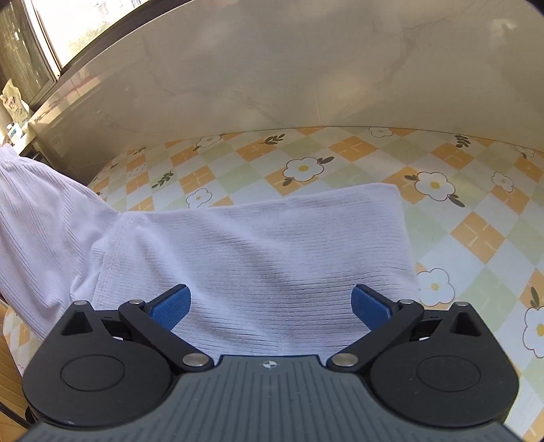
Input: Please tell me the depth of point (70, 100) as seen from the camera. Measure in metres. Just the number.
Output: 0.497
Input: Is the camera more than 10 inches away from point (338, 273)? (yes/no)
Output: No
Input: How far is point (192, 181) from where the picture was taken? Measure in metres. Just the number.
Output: 0.396
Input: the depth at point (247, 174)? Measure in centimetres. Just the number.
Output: 36.7
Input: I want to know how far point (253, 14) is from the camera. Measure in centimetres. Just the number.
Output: 28.1
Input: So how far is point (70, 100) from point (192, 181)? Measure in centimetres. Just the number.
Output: 54.0
